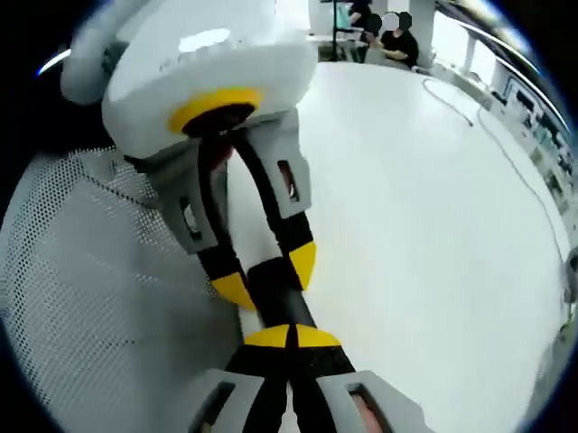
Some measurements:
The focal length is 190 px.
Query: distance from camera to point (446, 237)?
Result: From the viewpoint of this photo, point (446, 237) is 15.8 cm away.
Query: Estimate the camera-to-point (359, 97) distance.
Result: From the viewpoint of this photo, point (359, 97) is 30.8 cm away.
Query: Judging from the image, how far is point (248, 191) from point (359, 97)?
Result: The real-world distance between point (248, 191) and point (359, 97) is approximately 32.4 cm.
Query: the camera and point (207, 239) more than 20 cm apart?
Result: no
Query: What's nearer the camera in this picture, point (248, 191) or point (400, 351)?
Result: Of point (248, 191) and point (400, 351), the camera is closer to point (400, 351).
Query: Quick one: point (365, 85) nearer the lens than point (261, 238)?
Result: no
